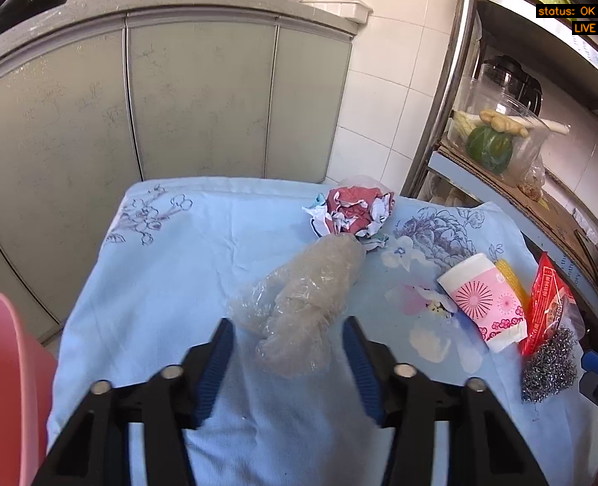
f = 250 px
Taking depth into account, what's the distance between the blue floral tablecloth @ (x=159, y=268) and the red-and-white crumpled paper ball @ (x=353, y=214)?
They're about 0.148 m apart.
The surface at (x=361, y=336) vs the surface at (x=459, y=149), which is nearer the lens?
That's the surface at (x=361, y=336).
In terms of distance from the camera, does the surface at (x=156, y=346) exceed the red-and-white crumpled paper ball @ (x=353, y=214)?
No.
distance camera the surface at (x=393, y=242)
That's 0.228 m.
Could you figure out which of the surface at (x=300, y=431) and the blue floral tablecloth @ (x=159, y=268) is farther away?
The blue floral tablecloth @ (x=159, y=268), by depth.
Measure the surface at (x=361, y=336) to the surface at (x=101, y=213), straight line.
It comes to 0.606 m.
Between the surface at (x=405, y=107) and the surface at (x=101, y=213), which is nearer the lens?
Looks like the surface at (x=101, y=213).
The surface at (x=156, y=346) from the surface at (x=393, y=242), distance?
My estimate is 0.211 m.
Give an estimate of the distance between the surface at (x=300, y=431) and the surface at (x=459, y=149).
They're about 0.514 m apart.
